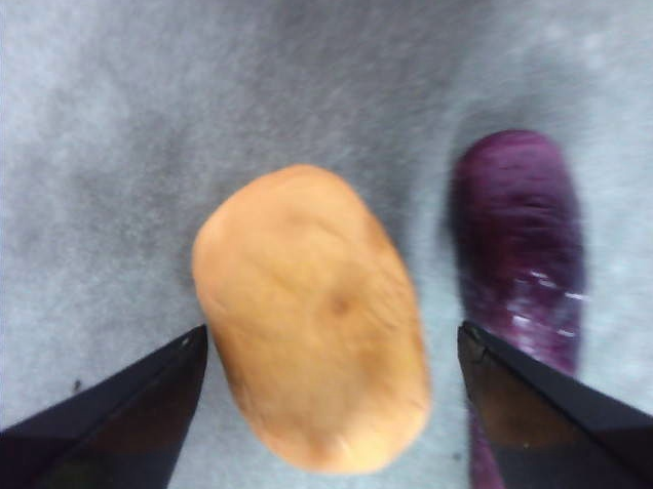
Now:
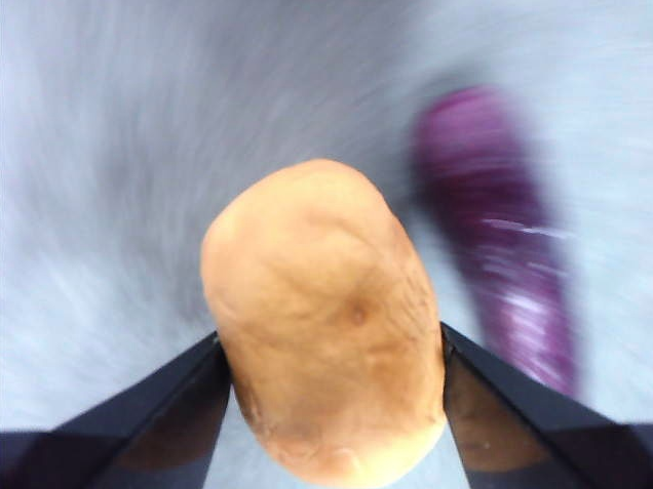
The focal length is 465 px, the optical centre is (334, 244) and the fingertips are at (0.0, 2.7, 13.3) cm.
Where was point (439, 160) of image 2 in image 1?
[475, 198]
